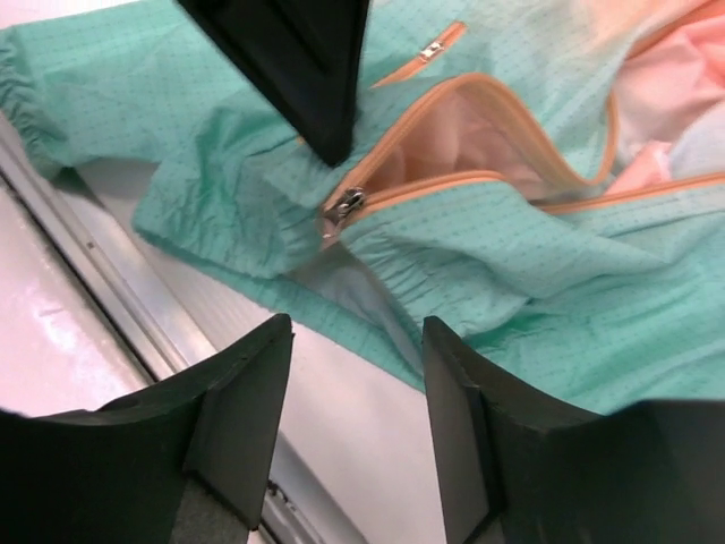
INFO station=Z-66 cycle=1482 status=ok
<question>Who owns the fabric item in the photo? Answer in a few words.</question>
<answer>Can't tell from the photo</answer>
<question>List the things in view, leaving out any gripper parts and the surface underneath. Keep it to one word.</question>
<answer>Fabric</answer>
<question>So which is further, the small metal zipper slider at pixel x=343, y=204 or the spot at pixel x=326, y=518?</question>
<answer>The spot at pixel x=326, y=518.</answer>
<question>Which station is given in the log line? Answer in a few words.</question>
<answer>Z-66</answer>
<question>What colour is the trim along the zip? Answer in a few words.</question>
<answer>Orange</answer>
